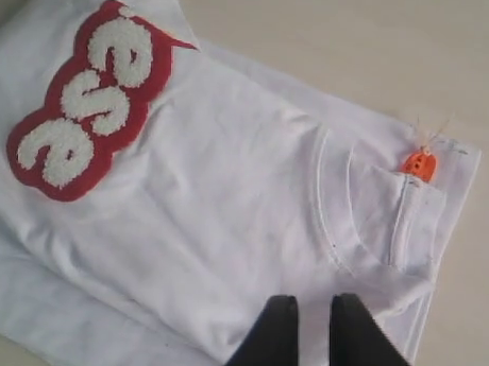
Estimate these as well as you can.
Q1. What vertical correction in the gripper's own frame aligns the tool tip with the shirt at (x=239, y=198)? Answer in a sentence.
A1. The up/down offset of the shirt at (x=239, y=198) from the tool axis, in the gripper's own frame, is 1.7 in down.

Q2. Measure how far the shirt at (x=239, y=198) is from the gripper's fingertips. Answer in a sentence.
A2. The distance from the fingertips to the shirt at (x=239, y=198) is 8.1 in.

